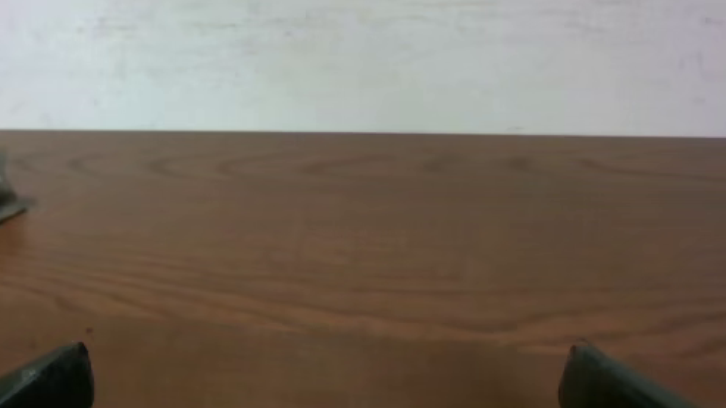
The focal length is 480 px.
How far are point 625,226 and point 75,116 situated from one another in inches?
27.53

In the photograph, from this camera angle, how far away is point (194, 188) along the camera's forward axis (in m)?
0.512

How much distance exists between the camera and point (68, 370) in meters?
0.082

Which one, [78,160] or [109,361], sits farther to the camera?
[78,160]

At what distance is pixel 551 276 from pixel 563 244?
4.8cm

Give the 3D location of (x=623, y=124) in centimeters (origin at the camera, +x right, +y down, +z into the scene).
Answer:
(30.6, -9.4, 58.6)

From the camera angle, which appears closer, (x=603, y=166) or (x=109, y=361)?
(x=109, y=361)

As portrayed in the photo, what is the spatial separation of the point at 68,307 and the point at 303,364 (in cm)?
19.9

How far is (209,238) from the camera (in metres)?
0.428

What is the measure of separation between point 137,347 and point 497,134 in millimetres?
472

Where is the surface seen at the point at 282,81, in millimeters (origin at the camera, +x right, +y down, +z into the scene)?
(-102, -156, 601)

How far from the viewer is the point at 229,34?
579 mm

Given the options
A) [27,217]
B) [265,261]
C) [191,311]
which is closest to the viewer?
[191,311]

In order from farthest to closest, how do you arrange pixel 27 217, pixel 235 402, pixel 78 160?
pixel 78 160 > pixel 27 217 > pixel 235 402

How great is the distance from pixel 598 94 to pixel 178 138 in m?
0.526

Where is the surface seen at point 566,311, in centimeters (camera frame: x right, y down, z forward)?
(14.2, 7.6, 34.5)

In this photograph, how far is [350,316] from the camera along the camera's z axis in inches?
13.52

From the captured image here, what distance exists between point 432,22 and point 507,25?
0.082 m

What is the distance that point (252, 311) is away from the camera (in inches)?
13.66

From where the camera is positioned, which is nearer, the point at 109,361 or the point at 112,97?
the point at 109,361

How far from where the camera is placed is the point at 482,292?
1.188 ft

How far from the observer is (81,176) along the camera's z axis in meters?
0.543

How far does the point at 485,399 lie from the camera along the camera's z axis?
0.931 feet
